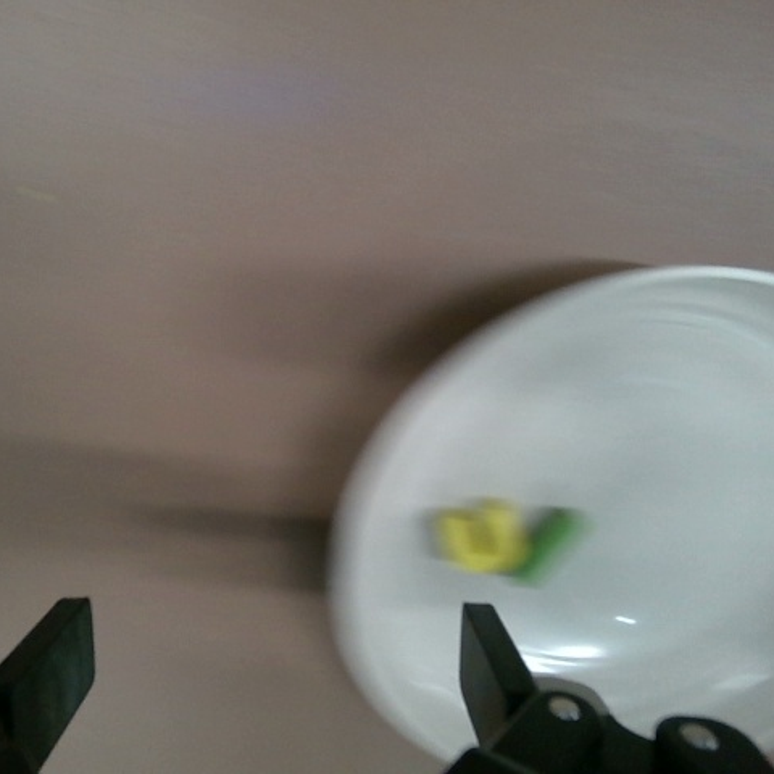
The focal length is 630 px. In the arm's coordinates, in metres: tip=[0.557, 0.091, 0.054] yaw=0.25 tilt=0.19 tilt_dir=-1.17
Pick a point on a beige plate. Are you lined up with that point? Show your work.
Beige plate: pixel (707, 403)
Where the gripper would land: (285, 508)
Gap right in the picture: about 0.141 m
Gap up in the picture: about 0.038 m
Picture right, in the arm's axes = (cos(yaw), sin(yaw)) = (cos(0.25), sin(0.25)) = (0.969, 0.247)
Picture up, in the arm's axes = (-sin(yaw), cos(yaw)) = (-0.247, 0.969)
Move = gap right * picture right + gap up * picture up = 0.141 * (0.969, 0.247) + 0.038 * (-0.247, 0.969) = (0.127, 0.072) m
Goal = tip + move = (0.557, 0.091) + (0.127, 0.072) = (0.684, 0.163) m
Distance to move = sqrt(0.127^2 + 0.072^2) = 0.146 m
Lined up (within 0.02 m)? 0.146 >= 0.02, so no
